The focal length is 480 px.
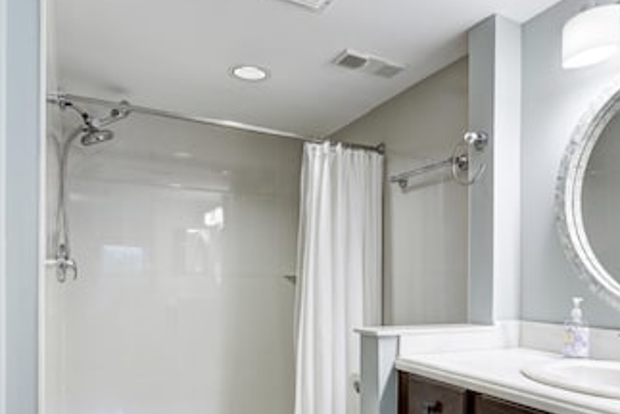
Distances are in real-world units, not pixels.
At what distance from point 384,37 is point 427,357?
1309 millimetres

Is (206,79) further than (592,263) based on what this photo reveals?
Yes

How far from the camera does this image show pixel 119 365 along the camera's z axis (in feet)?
9.27

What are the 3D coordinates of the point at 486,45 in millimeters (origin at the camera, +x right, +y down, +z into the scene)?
(694, -607, 1908)

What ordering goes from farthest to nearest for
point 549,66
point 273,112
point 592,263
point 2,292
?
1. point 273,112
2. point 549,66
3. point 592,263
4. point 2,292

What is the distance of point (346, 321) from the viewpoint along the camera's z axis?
253cm

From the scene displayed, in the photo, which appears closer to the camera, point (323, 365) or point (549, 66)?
point (549, 66)

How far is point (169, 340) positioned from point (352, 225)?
4.39 ft

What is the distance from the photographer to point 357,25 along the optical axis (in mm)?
2002

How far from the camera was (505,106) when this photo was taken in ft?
6.05

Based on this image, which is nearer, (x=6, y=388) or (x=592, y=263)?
(x=6, y=388)

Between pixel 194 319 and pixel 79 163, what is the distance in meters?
1.08

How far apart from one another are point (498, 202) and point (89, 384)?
95.1 inches

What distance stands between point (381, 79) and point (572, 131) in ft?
3.50

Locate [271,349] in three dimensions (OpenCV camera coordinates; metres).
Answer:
(-0.24, 0.98, 3.15)

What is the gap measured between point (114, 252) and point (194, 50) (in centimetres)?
130

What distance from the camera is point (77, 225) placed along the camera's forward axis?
9.40 ft

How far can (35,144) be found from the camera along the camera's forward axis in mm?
993

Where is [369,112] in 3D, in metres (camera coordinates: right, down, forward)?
(0.37, -0.53, 2.94)

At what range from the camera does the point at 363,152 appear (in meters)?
2.73

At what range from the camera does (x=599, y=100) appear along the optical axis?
1.55 metres

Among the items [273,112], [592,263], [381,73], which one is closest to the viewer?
[592,263]

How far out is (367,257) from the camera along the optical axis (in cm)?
265
